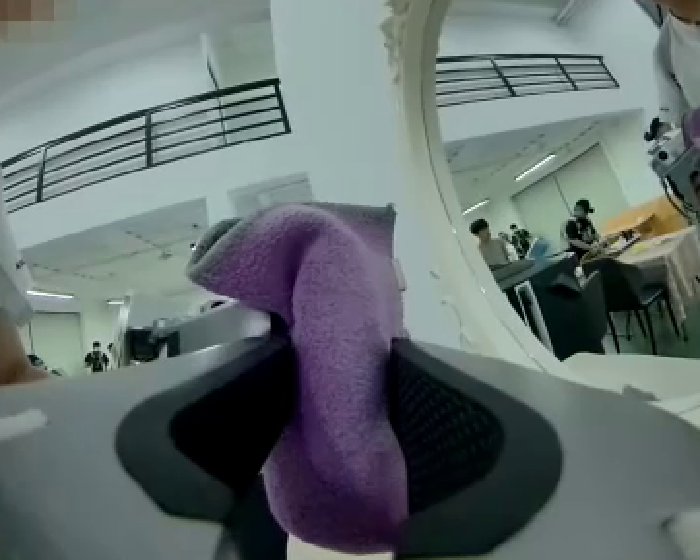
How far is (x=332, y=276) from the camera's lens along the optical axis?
0.105m

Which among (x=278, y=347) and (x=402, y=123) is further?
(x=402, y=123)

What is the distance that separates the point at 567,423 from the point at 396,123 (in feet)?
1.726

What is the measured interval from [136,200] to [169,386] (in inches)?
130.76

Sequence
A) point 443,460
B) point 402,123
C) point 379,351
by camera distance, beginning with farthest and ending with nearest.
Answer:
point 402,123, point 379,351, point 443,460

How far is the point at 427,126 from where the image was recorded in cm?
45.0

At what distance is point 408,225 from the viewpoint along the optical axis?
607mm

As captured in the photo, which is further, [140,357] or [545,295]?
[545,295]

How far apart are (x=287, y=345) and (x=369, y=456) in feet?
0.171

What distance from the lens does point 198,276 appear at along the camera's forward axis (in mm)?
108

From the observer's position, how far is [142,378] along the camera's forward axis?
0.241 feet

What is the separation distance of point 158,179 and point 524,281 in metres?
3.157

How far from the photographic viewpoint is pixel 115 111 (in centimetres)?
259.6

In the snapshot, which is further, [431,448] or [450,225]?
[450,225]

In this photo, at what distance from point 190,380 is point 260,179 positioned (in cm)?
282.5

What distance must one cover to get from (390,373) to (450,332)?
1.666 feet

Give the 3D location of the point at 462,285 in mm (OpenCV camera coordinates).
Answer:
(190, 15, 490)

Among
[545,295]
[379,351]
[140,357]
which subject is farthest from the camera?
[545,295]

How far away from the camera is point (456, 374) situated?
86 millimetres

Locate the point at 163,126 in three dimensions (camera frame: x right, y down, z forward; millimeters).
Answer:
(-2156, -1636, 2659)

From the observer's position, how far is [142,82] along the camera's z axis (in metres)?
2.667

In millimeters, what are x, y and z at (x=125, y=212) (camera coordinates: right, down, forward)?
(-2308, -574, 2495)

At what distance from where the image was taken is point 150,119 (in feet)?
8.554
